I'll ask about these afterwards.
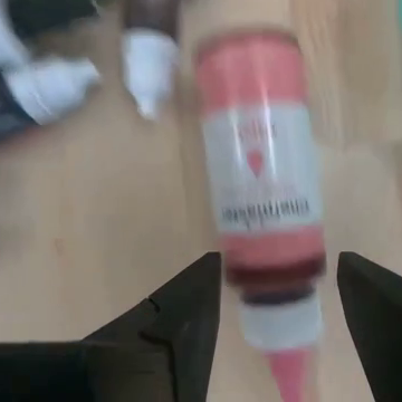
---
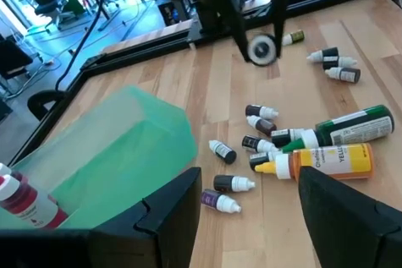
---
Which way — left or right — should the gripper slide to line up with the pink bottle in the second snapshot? Left
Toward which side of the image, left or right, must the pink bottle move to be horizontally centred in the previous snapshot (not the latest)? Left
